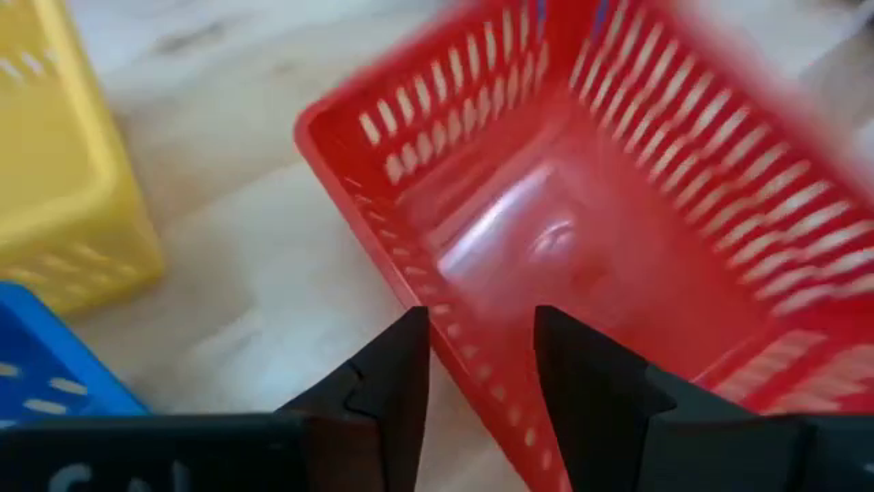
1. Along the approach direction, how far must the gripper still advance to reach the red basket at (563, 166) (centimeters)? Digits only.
8.9
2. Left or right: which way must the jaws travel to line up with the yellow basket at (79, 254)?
left
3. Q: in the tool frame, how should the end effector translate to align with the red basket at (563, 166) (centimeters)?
right by 4.1; up by 2.6
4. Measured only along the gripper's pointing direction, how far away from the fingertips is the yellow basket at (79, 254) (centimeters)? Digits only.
0.9
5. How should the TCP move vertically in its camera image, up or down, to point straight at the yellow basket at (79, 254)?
up
